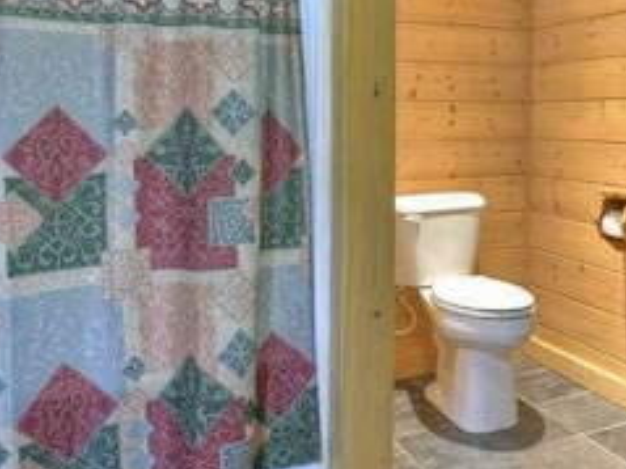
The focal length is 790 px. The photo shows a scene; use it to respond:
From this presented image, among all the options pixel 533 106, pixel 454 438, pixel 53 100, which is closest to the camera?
pixel 53 100

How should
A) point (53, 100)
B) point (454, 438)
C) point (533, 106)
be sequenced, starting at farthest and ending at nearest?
point (533, 106) > point (454, 438) > point (53, 100)

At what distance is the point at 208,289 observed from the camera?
2.18 metres

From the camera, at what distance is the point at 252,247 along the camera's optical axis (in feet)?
7.15

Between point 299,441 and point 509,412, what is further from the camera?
point 509,412

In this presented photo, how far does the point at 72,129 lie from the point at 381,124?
78cm

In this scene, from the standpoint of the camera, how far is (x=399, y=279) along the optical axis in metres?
2.98

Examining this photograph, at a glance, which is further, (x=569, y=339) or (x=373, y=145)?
(x=569, y=339)

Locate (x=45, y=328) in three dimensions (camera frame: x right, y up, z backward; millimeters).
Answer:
(-616, -211, -2085)

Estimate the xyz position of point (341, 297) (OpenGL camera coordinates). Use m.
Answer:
(0.09, -0.17, -2.28)

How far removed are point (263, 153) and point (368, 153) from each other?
28cm

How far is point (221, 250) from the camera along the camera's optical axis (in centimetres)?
216

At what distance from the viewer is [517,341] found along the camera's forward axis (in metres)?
2.62

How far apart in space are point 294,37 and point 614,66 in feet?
4.40

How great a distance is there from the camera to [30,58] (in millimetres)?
1980

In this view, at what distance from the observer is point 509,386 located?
2.78 m

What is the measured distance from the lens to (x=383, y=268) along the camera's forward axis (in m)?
2.25

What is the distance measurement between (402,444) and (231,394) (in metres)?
0.78

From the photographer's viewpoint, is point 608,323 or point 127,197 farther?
point 608,323

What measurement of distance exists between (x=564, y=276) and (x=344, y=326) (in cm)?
132

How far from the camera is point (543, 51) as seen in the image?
3210 mm

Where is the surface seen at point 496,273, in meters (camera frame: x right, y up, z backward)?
(0.80, -0.17, -3.37)

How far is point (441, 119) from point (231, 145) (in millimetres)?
1309
